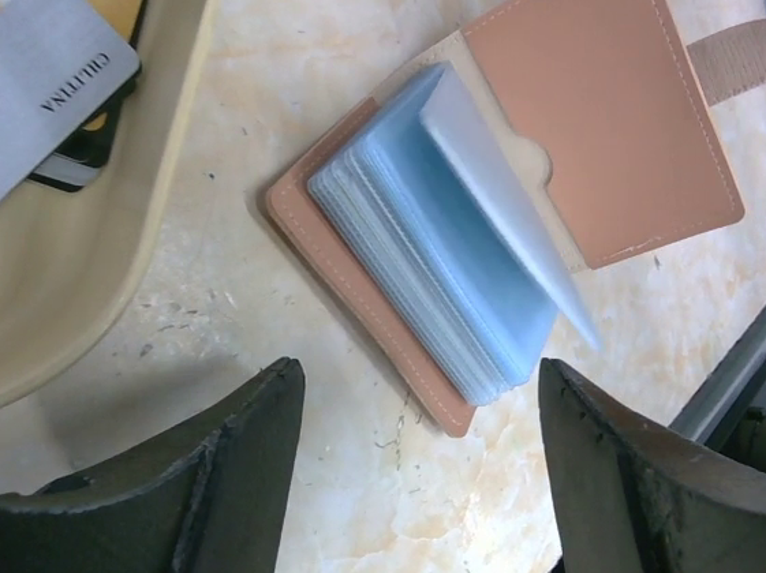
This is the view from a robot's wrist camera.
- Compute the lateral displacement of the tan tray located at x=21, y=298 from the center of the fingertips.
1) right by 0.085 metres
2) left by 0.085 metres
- 2
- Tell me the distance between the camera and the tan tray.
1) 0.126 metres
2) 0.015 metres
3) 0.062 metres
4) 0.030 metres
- 1
